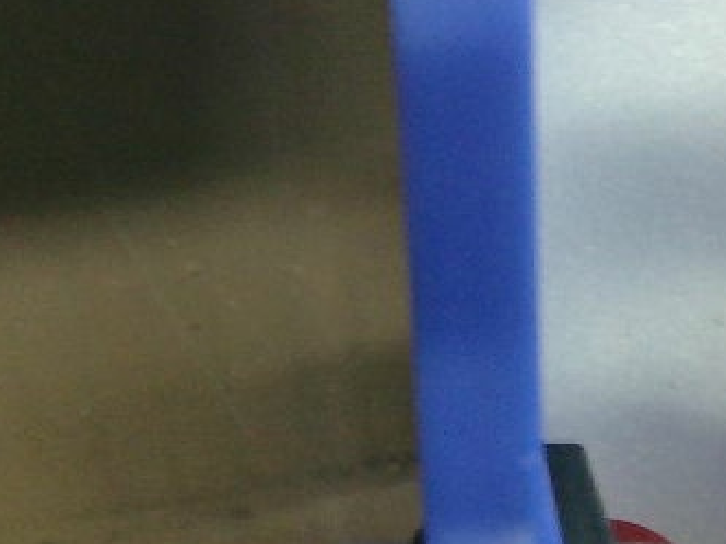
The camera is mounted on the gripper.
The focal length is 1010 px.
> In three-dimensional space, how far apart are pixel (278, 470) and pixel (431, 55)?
245 mm
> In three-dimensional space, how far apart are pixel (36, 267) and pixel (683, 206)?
185 mm
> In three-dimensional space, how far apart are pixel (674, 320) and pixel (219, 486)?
147 mm
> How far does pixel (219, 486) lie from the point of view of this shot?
318 mm
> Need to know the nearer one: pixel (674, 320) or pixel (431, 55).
Pixel (431, 55)
